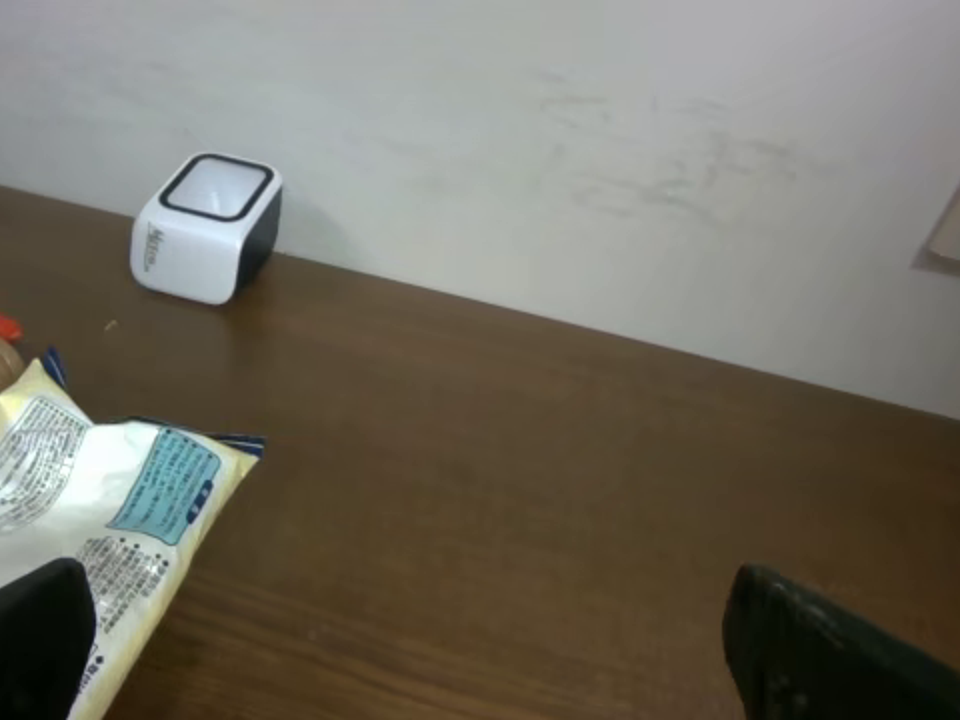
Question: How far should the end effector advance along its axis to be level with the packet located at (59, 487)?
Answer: Ignoring sideways offset, the packet located at (59, 487) is ahead of the fingertips along the gripper's axis by 16.4 cm.

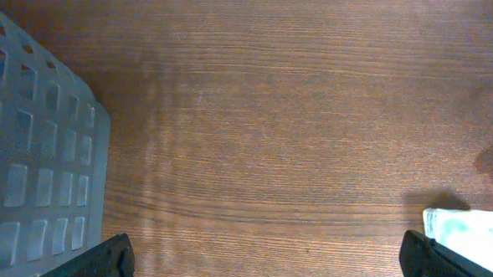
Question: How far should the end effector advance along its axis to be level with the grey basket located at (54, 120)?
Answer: Ignoring sideways offset, the grey basket located at (54, 120) is ahead of the fingertips along the gripper's axis by 13.4 cm.

